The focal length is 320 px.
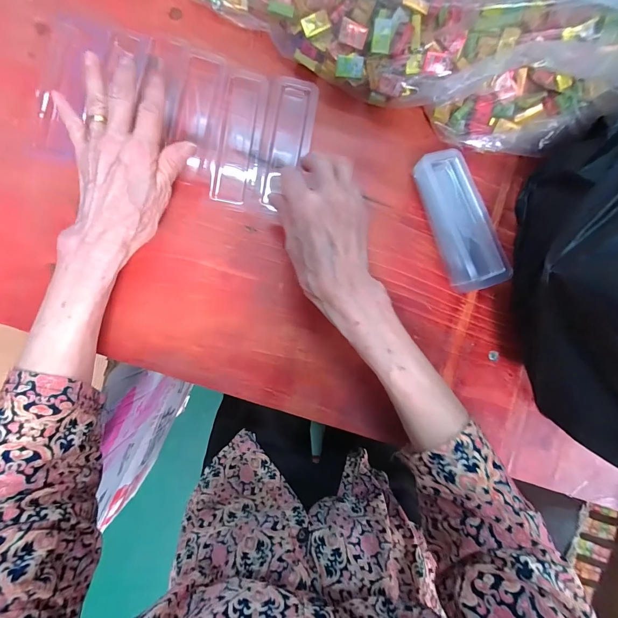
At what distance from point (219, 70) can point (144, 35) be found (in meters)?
0.078

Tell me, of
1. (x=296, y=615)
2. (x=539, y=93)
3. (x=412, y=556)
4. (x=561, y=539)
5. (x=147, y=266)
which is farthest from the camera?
(x=561, y=539)

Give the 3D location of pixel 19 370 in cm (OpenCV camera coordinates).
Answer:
(-21.7, 4.6, 23.9)

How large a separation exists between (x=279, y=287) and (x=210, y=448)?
307mm

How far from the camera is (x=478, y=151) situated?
1.109 feet

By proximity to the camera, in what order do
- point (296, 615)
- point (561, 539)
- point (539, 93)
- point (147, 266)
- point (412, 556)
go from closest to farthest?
point (296, 615), point (147, 266), point (539, 93), point (412, 556), point (561, 539)

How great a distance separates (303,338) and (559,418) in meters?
0.224

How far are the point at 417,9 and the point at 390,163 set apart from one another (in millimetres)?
127

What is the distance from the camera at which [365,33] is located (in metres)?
0.303

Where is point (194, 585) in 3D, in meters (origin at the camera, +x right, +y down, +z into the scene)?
(-0.098, 0.237, 0.274)

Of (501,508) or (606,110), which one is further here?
(606,110)

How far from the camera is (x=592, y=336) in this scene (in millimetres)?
208

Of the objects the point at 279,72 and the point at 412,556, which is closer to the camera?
the point at 279,72

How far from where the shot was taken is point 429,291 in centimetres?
33.4

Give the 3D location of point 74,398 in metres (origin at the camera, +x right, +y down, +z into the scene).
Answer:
(-0.189, 0.072, 0.256)

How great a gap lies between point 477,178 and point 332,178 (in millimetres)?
190

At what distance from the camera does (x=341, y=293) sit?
0.245 meters

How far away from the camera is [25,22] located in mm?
307

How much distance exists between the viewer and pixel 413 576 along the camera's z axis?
0.346 meters

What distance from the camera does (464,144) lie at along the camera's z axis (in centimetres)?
33.8

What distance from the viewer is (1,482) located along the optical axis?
0.219 metres

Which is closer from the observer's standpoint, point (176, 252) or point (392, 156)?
point (176, 252)

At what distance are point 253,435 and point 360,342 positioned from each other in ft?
0.869
